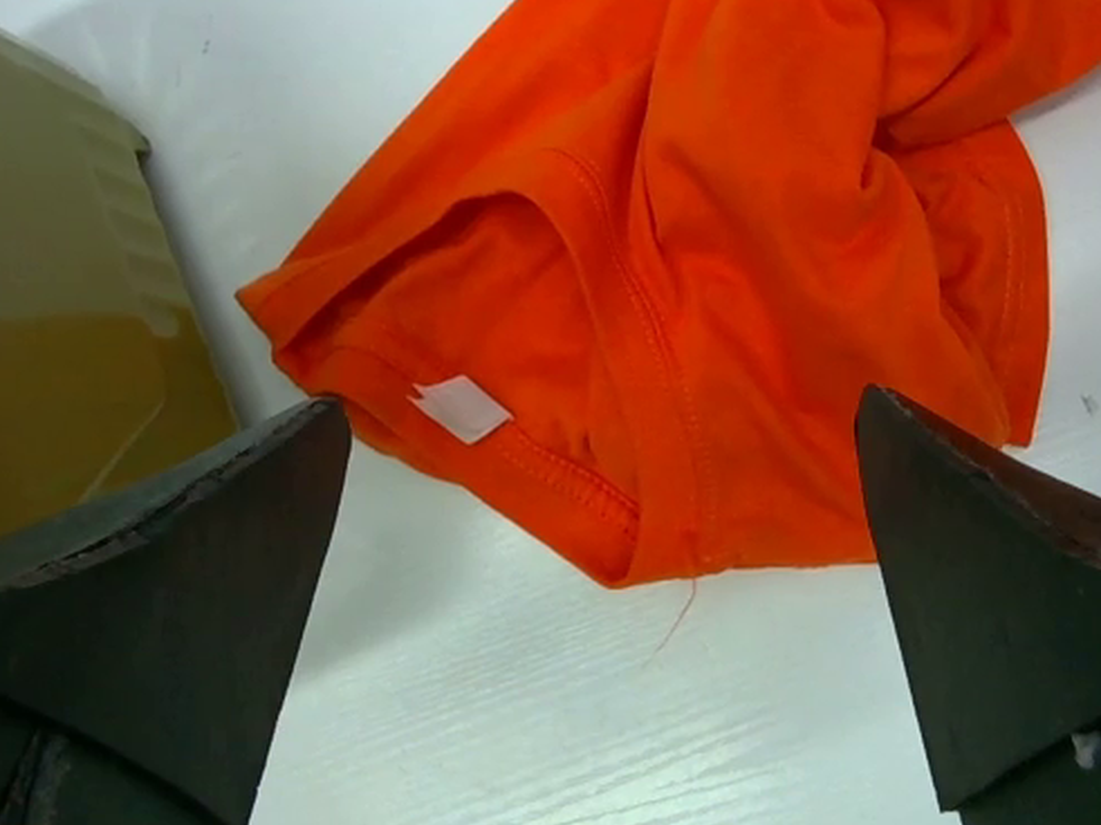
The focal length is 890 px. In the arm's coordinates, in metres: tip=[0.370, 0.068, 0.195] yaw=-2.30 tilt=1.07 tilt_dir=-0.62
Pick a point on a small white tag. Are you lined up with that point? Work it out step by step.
Small white tag: pixel (458, 406)
Spot straight below the gripper: (702, 439)
Offset right in the picture ≈ -0.084 m
Offset up in the picture ≈ 0.012 m
Picture right, in the arm's axes = (cos(yaw), sin(yaw)) = (cos(-2.30), sin(-2.30)) = (-0.666, -0.746)
Picture up, in the arm's axes = (-sin(yaw), cos(yaw)) = (0.746, -0.666)
Move = offset right × picture right + offset up × picture up = -0.084 × (-0.666, -0.746) + 0.012 × (0.746, -0.666) = (0.065, 0.055) m
Target = tip + move = (0.370, 0.068) + (0.065, 0.055) = (0.435, 0.123) m
Distance to move = √(0.065² + 0.055²) = 0.085 m
Lined up (within 0.02 m)? 0.085 ≥ 0.02, so no
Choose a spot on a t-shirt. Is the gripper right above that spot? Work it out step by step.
T-shirt: pixel (806, 93)
Spot straight below the gripper: (702, 439)
Offset right in the picture ≈ 0.038 m
Offset up in the picture ≈ 0.101 m
Picture right, in the arm's axes = (cos(yaw), sin(yaw)) = (cos(-2.30), sin(-2.30)) = (-0.666, -0.746)
Picture up, in the arm's axes = (-sin(yaw), cos(yaw)) = (0.746, -0.666)
Move = offset right × picture right + offset up × picture up = 0.038 × (-0.666, -0.746) + 0.101 × (0.746, -0.666) = (0.050, -0.096) m
Target = tip + move = (0.370, 0.068) + (0.050, -0.096) = (0.420, -0.028) m
Distance to move = √(0.050² + (-0.096)²) = 0.108 m
Lined up (within 0.02 m)? 0.108 ≥ 0.02, so no
